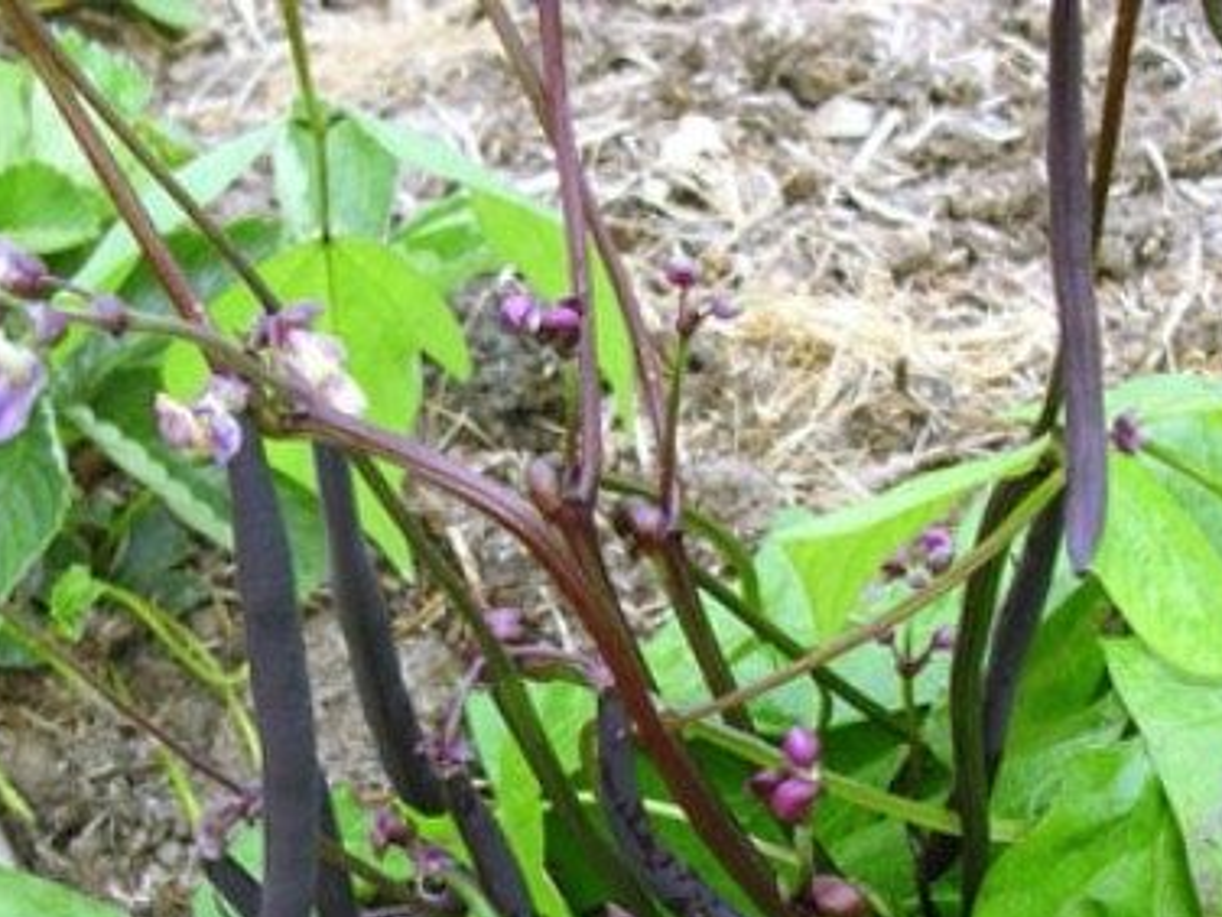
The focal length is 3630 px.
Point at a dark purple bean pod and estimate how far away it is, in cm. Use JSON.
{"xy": [281, 804], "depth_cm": 73.3}
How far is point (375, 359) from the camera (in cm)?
94.9
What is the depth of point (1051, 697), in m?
1.013
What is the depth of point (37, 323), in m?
0.650
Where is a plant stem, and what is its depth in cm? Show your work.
Position in the image: (885, 619)
Opposite edges: (674, 726), (1057, 486)
Size in the image = sqrt((1057 - 674)^2 + (726 - 486)^2) = 452 px
Actual size ≈ 9.4 cm
Distance from the camera = focal length * actual size / size in the image = 3630 * 9.4 / 452 = 75.5 cm
